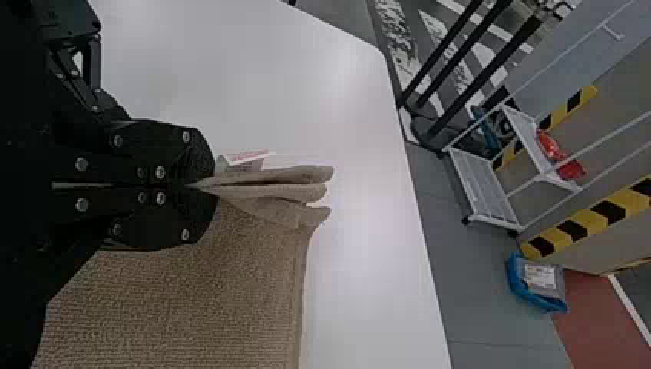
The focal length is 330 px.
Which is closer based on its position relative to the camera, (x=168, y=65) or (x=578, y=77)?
(x=168, y=65)

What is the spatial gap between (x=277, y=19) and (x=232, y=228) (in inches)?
17.59

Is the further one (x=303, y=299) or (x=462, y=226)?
(x=462, y=226)

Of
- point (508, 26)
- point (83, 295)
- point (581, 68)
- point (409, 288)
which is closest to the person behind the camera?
point (83, 295)

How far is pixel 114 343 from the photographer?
0.22 meters

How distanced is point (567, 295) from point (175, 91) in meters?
2.35

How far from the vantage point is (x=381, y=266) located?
1.227 ft

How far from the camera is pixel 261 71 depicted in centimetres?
49.2

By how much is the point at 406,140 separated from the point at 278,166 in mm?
1852

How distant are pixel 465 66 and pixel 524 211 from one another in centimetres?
218.2

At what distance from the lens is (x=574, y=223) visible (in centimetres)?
176.4

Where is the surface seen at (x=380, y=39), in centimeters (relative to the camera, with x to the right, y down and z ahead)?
(44.4, -128.9, 298.0)

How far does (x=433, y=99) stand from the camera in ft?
8.90

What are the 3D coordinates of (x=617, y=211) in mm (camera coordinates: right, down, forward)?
(1408, 139, 1617)

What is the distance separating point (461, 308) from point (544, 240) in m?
0.79

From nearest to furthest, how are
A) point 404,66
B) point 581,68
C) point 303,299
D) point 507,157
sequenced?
point 303,299 → point 581,68 → point 507,157 → point 404,66

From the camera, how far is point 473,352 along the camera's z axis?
1.38m

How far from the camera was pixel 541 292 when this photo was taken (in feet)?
5.56

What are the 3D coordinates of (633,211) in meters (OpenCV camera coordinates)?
(1.446, 0.135, 1.578)

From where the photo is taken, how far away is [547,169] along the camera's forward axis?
161.5 centimetres

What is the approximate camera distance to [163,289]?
0.822 ft

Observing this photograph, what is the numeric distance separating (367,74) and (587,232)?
176.2 cm

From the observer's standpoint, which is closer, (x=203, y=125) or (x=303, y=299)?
(x=303, y=299)
